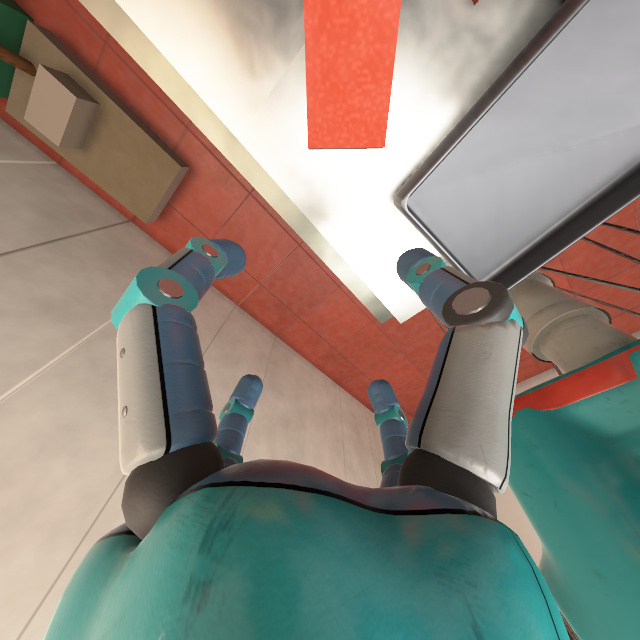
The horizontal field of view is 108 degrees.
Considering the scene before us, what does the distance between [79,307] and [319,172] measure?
89.1 cm

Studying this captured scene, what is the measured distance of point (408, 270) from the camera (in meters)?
0.091

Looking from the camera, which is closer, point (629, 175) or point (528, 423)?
point (629, 175)

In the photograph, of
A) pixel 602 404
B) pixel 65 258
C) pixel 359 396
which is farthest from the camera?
pixel 359 396

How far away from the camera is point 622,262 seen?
45.30 inches

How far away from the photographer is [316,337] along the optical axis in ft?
4.696

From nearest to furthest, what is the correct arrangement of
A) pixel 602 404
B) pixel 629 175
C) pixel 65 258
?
pixel 629 175 < pixel 602 404 < pixel 65 258

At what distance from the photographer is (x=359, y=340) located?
1.439 metres

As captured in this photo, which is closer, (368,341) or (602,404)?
(602,404)

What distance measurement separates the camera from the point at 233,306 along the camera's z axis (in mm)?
1285

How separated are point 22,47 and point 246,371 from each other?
1.283 metres

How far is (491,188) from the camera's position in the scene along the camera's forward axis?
0.240 metres

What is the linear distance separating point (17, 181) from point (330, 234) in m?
1.232

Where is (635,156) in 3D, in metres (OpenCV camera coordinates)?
(0.303, -0.157, 0.224)

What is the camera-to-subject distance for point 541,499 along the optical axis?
245 millimetres

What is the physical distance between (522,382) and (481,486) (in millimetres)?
2122

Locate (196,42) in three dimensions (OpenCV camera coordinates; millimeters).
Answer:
(-101, -228, 191)

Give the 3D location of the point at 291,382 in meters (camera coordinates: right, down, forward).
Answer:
(-0.157, 0.344, 1.282)

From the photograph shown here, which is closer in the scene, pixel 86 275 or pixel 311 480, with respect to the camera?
pixel 311 480

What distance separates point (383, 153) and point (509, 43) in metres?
0.116

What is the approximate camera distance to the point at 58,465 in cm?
51.1

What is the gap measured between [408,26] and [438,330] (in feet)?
4.575

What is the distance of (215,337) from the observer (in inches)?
41.71
